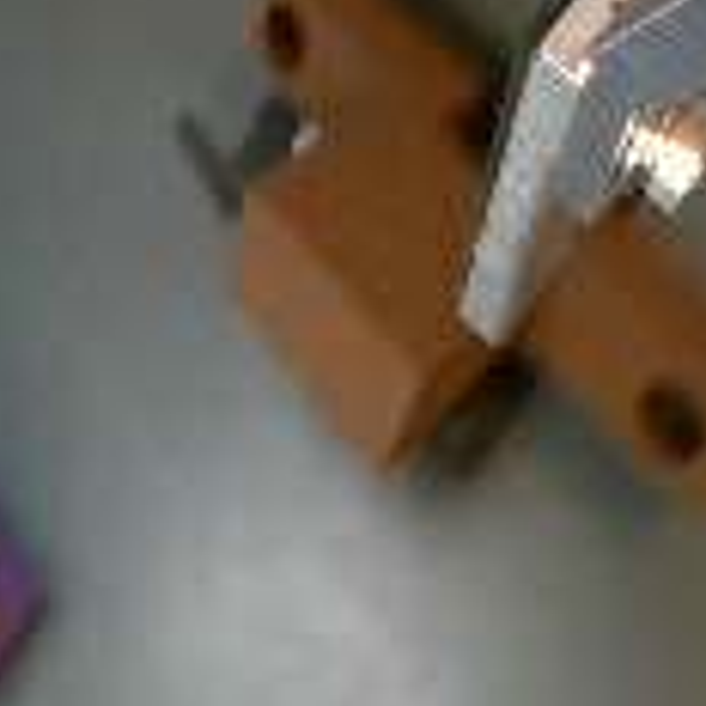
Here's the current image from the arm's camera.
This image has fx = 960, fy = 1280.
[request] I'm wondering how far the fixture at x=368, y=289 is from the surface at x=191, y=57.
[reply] 15.9 centimetres
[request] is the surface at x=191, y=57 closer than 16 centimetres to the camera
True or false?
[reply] false
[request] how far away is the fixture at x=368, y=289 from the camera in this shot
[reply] 24.0 centimetres
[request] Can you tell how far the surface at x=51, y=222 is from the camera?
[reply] 35.9 centimetres
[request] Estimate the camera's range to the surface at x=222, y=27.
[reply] 36.5 centimetres
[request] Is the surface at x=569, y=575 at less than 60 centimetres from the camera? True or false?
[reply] true
